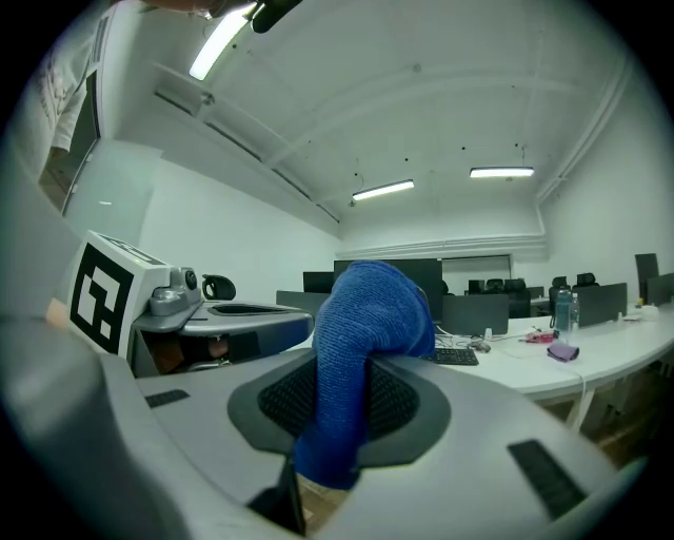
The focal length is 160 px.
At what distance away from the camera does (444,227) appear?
3.216 meters

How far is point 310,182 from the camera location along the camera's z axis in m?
3.481

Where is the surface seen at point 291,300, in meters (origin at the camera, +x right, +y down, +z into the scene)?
(-0.513, 0.314, 1.592)

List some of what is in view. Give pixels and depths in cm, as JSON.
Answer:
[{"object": "cloth", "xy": [359, 348], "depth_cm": 9.0}, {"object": "keyboard", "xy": [454, 357], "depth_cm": 51.8}]

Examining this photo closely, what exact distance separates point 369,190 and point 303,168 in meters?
1.481

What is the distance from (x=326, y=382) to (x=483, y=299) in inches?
42.04

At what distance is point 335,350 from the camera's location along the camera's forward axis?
0.298ft

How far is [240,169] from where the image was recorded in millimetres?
2266

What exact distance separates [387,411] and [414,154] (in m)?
3.485

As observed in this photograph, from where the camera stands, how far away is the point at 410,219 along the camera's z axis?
3669 mm

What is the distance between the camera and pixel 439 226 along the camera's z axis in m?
3.285

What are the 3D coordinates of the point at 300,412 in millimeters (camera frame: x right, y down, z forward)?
(-24, 86, 75)

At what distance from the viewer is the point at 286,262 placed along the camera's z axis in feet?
9.991

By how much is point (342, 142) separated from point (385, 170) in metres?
1.085

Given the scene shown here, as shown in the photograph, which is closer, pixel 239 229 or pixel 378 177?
pixel 239 229

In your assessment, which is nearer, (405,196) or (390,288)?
(390,288)

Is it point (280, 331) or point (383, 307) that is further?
point (280, 331)

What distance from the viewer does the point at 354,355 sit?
0.090 metres
